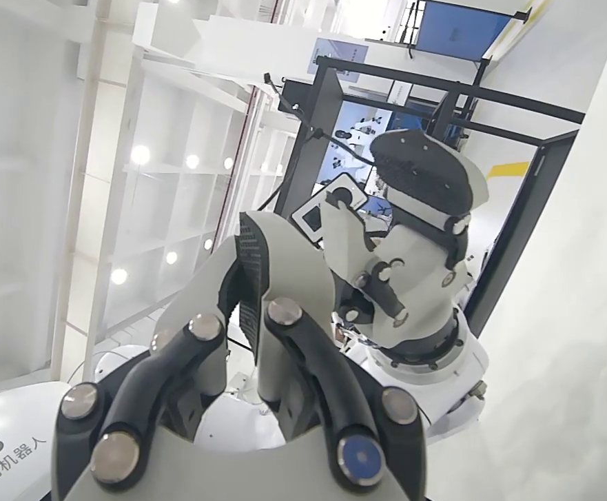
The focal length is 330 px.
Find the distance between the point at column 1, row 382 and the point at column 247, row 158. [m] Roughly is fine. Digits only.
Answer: 4.15
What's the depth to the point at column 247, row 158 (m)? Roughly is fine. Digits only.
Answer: 5.05
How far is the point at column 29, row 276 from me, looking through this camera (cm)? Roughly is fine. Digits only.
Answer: 310
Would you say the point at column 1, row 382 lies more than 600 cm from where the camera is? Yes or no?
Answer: no
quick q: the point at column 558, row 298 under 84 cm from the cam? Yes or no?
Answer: yes
